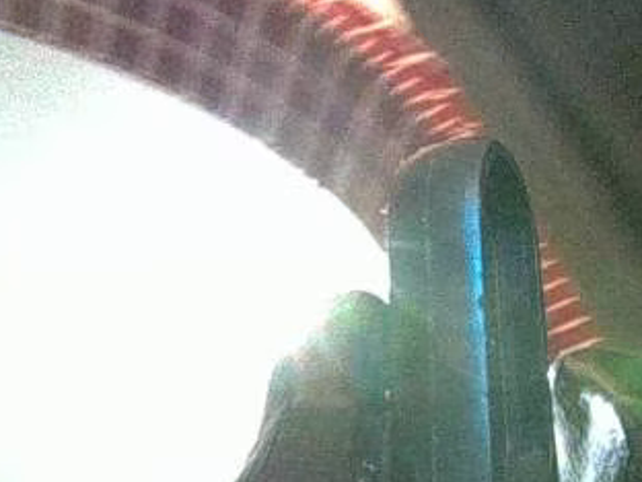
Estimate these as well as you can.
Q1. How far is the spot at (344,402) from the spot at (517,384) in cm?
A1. About 1.7 centimeters

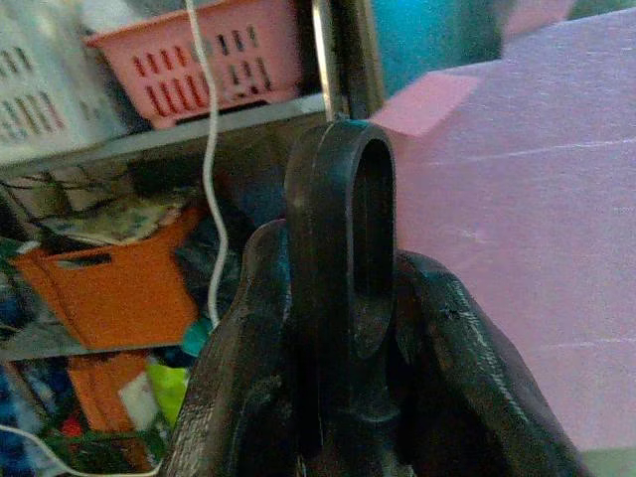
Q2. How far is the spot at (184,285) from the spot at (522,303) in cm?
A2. About 50.8 centimeters

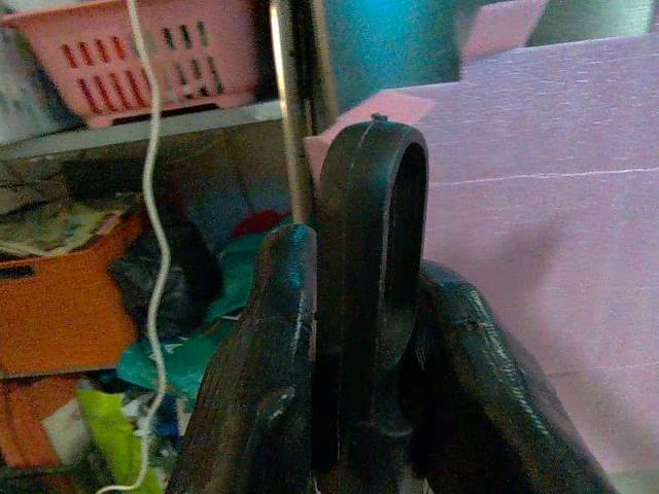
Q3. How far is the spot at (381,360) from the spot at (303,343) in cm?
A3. About 1.3 centimeters

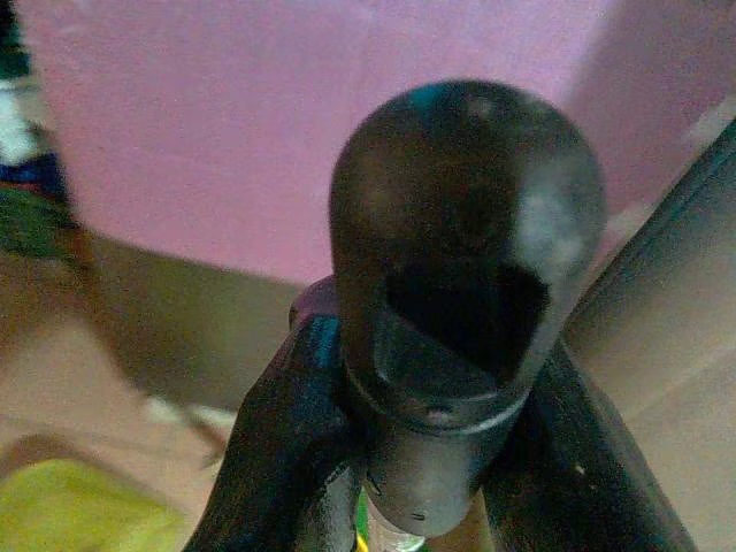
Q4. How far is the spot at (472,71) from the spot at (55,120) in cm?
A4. About 32.7 centimeters

